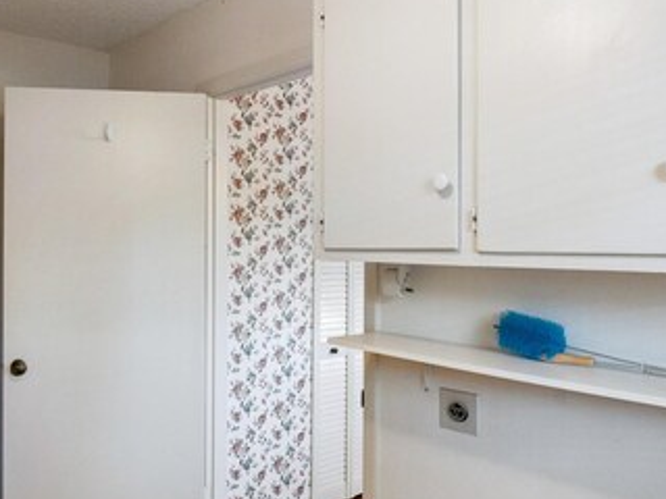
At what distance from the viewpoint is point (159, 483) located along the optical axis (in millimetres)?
2267

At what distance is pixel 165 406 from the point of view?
7.50 feet

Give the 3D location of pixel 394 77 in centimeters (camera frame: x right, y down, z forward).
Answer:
(13, -40, 140)

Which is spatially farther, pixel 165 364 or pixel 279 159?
pixel 279 159

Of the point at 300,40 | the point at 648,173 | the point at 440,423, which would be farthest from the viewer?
the point at 300,40

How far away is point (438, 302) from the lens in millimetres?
1691

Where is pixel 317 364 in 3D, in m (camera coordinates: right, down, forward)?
(-0.11, 0.62, 3.05)

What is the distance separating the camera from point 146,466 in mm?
2248

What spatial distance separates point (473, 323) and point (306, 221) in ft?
5.08

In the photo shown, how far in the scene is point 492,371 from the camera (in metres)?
1.33

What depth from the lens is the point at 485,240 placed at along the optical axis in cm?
129

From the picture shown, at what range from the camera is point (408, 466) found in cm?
174

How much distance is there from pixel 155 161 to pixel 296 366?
1.30 metres

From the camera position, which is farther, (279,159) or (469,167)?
(279,159)

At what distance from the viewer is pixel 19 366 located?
2.05 m

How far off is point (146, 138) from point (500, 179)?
153 cm

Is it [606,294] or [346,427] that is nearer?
[606,294]

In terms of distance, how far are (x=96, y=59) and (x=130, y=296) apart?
1.46m

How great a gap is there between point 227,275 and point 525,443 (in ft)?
4.52

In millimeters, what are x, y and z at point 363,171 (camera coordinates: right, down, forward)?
(59, -191, 1447)

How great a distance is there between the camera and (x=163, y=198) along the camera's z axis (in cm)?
229

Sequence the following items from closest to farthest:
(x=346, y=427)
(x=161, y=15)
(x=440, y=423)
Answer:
(x=440, y=423) → (x=161, y=15) → (x=346, y=427)

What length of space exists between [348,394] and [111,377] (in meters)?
1.49
